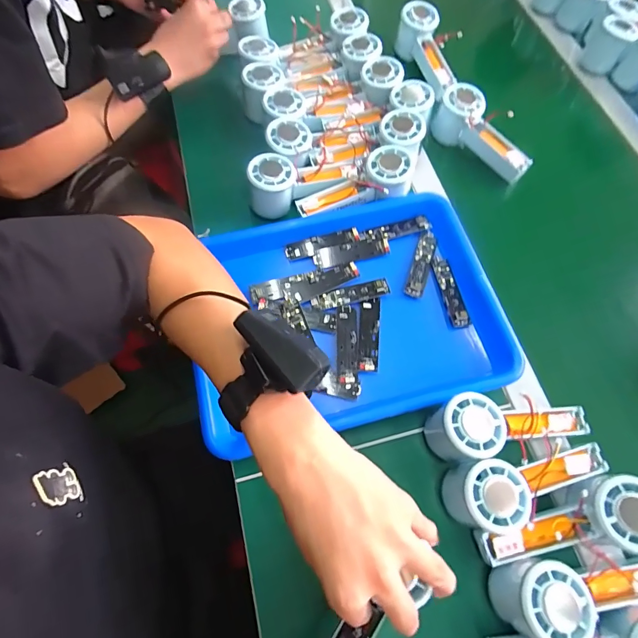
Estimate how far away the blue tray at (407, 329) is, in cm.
44.8
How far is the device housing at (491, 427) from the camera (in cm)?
38.0
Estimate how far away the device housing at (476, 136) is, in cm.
53.7
